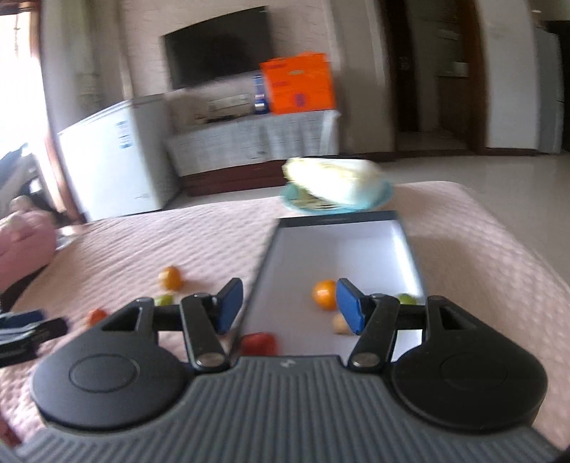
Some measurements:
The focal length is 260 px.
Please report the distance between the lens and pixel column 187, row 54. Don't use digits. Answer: one hundred seventy-four centimetres
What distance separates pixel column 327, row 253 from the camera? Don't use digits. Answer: thirty-six centimetres
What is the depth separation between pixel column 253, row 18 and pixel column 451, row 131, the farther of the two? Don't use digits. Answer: one hundred six centimetres
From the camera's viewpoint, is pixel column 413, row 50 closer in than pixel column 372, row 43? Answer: no
